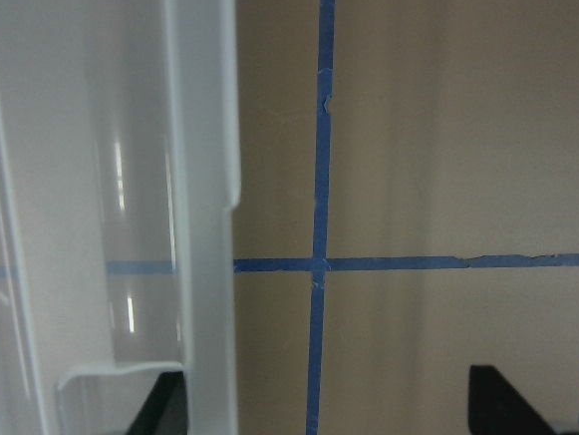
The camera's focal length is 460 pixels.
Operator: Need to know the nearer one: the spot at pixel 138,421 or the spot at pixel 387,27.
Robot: The spot at pixel 138,421.
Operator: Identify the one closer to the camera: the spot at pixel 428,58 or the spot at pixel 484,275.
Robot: The spot at pixel 428,58.
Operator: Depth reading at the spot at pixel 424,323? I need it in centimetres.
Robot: 36.1 cm.
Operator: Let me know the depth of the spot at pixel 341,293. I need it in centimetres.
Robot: 34.7 cm.
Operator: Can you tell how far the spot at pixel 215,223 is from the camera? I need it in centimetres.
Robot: 32.3 cm.
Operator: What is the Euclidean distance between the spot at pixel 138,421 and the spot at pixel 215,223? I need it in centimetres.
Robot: 21.2 cm.
